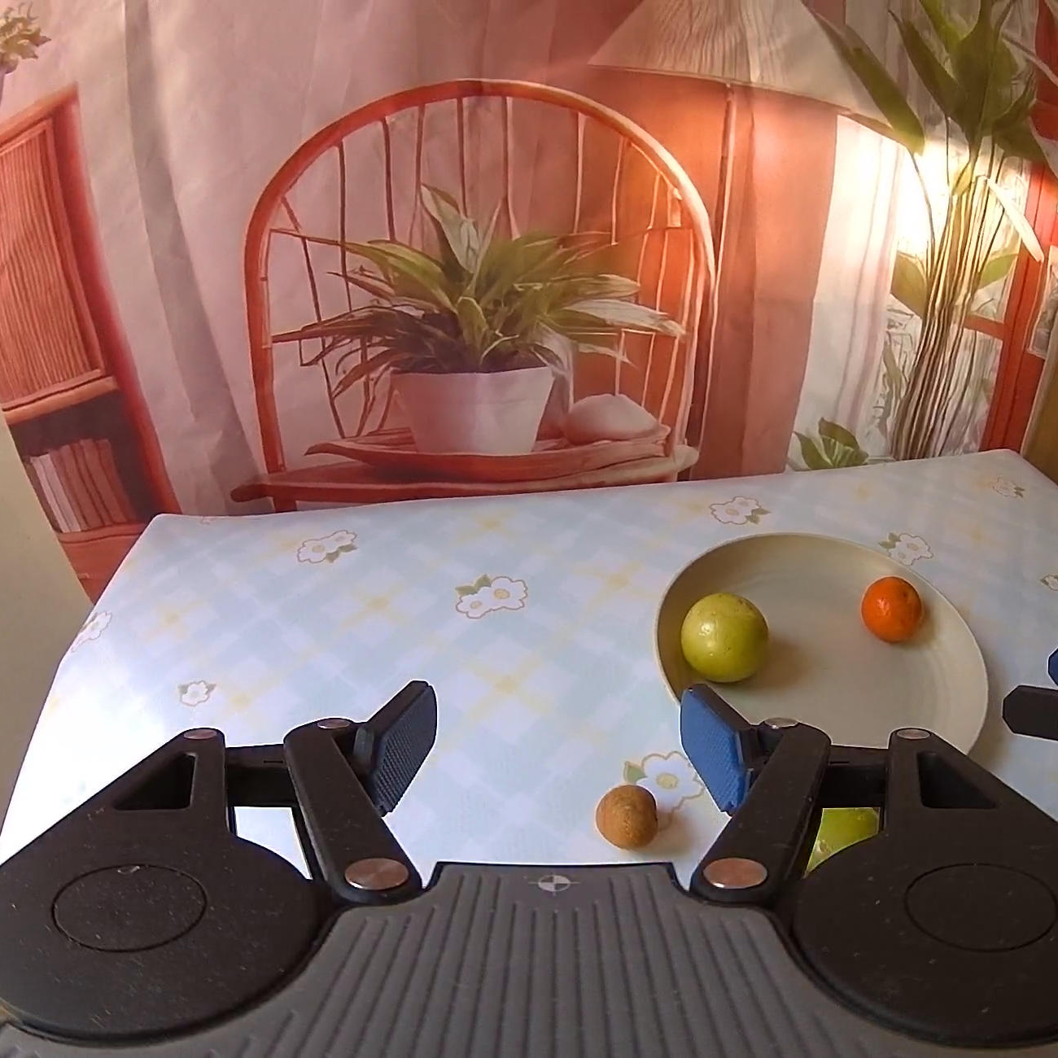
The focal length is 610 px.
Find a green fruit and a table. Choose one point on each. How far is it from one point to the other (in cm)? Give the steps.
Green fruit: at (723, 637), depth: about 29.2 cm
Table: at (371, 618), depth: about 36.2 cm
Gap in the image plane: about 19.6 cm
Depth gap = 36.2 - 29.2 = 7.0 cm
Total distance = sqrt(gap in the image plane^2 + depth gap^2) = sqrt(19.6^2 + 7.0^2) = 20.8 cm
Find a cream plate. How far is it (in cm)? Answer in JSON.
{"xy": [942, 699], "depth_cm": 28.5}
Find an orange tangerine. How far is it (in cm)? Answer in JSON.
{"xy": [892, 607], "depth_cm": 31.4}
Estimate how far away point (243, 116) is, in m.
0.338
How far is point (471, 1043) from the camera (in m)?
0.037
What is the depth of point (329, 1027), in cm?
3.7
